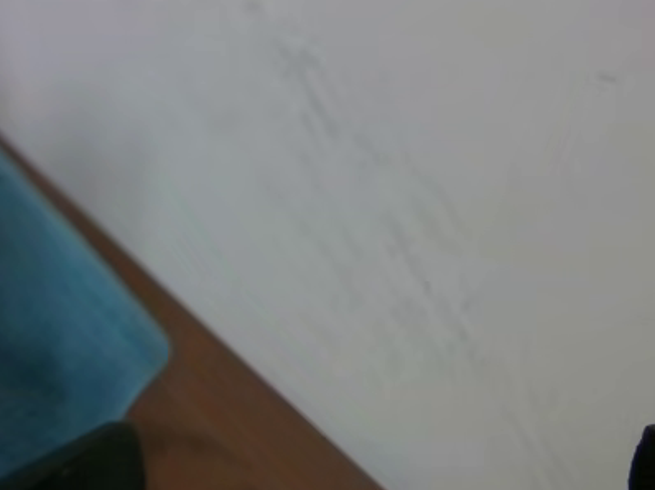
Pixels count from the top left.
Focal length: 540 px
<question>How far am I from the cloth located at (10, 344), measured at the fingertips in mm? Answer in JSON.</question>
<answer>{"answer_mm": 144}</answer>
